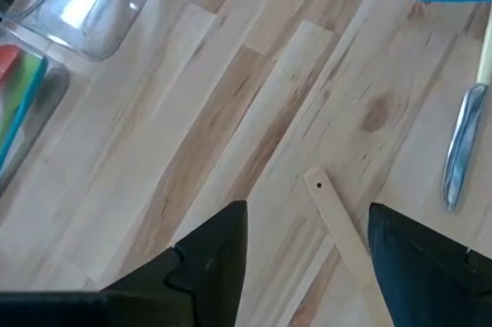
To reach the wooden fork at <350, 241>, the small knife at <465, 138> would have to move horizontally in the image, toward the left.
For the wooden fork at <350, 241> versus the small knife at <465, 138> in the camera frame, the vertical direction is down.
